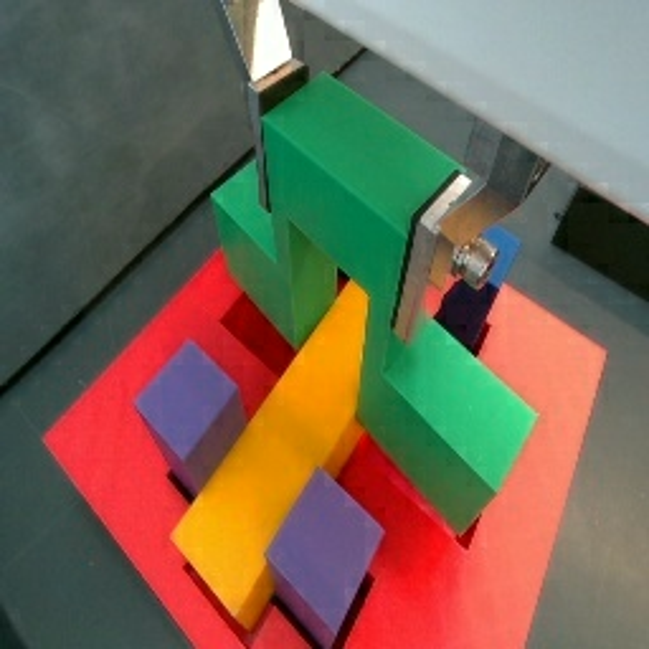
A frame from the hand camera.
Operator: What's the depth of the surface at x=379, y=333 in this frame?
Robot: about 144 millimetres
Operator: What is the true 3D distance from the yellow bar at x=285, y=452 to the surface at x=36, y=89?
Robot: about 279 millimetres
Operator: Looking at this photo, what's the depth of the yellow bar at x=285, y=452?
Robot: about 177 millimetres
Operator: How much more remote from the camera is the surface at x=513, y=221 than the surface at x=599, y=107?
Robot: about 307 millimetres
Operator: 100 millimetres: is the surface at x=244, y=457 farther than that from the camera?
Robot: yes
